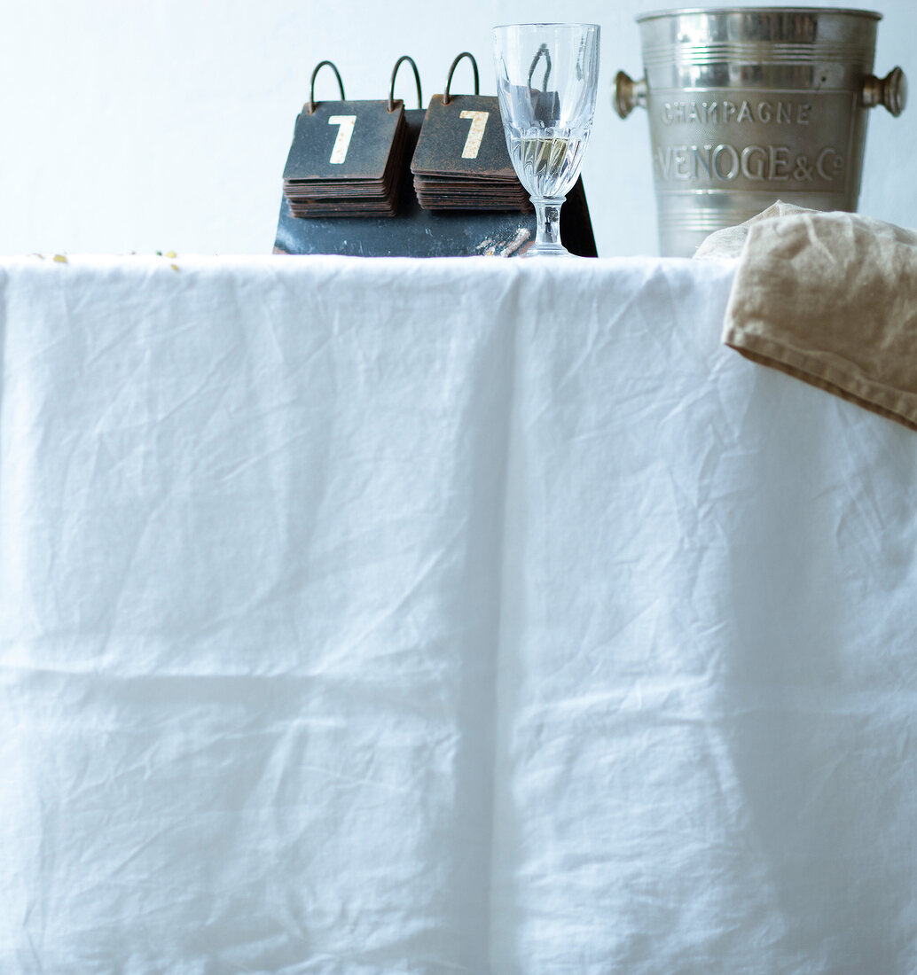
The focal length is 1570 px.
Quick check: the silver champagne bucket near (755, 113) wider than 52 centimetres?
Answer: no
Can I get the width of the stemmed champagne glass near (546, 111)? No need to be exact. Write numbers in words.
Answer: six centimetres
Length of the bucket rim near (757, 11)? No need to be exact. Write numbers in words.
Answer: twenty centimetres
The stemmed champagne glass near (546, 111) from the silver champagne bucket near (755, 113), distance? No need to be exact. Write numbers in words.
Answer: twenty-seven centimetres
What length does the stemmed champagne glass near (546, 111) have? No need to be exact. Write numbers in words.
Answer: fifteen centimetres
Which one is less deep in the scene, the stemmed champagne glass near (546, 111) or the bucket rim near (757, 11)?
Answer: the stemmed champagne glass
